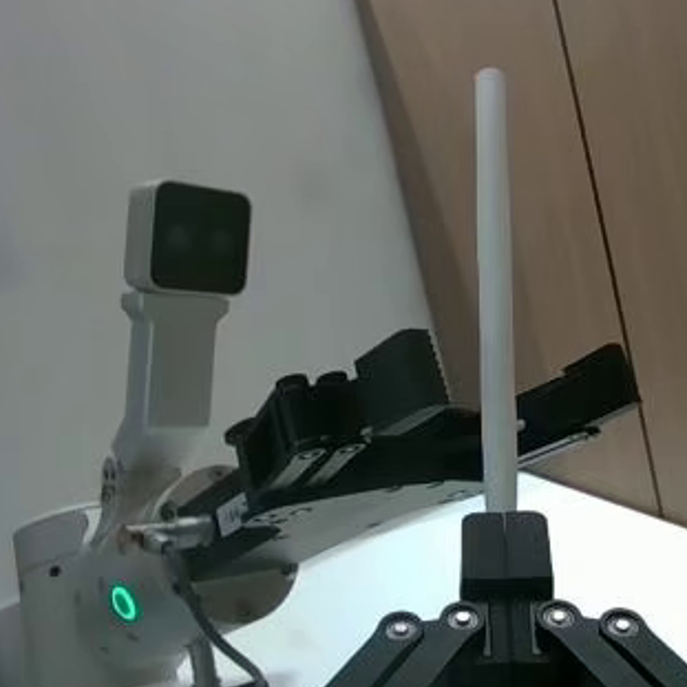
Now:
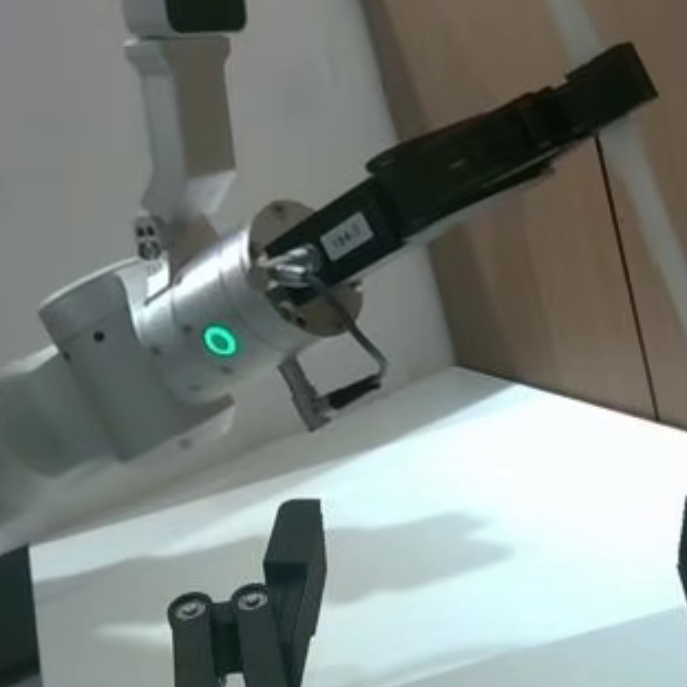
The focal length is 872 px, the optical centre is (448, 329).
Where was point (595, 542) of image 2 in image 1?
hidden
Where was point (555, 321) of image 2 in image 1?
hidden
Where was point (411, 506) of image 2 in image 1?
[414, 598]
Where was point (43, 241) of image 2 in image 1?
[61, 320]
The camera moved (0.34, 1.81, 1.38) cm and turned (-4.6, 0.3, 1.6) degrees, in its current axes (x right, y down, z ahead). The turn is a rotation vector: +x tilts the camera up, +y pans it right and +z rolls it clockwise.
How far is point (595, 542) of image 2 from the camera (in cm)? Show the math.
Match in image 1: hidden, so can't triangulate
Depth by eye ≈ 57.3 cm
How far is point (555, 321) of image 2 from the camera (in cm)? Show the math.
Match in image 1: hidden, so can't triangulate
Depth by eye ≈ 83.1 cm
